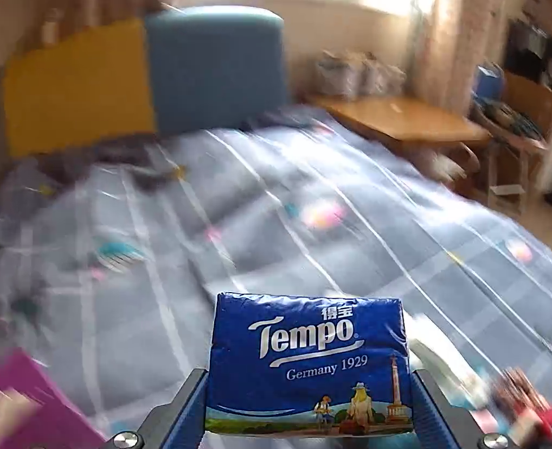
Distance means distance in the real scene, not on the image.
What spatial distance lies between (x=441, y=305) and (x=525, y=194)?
1863mm

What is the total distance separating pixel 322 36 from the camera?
3.818 ft

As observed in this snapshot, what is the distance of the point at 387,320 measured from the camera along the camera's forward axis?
4.08 inches

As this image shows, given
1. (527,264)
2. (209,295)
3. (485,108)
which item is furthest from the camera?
(485,108)

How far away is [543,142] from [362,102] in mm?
1093

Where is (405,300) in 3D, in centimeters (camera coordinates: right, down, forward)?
(16.5, 9.4, 39.2)

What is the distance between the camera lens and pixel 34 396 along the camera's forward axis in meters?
0.149

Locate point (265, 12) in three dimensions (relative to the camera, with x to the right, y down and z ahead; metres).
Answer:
(-0.045, -0.624, 0.830)

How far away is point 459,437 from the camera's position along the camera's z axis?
58 mm

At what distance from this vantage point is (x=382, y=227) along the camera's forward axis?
0.485 meters

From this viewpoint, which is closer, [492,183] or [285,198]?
[285,198]

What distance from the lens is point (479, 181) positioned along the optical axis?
160.9cm

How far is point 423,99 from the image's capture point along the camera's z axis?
1327 mm

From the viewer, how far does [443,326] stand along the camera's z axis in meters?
0.359

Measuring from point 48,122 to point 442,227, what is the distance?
88.9 centimetres

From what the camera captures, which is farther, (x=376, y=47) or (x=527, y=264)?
(x=376, y=47)

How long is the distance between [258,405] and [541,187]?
239.9 cm
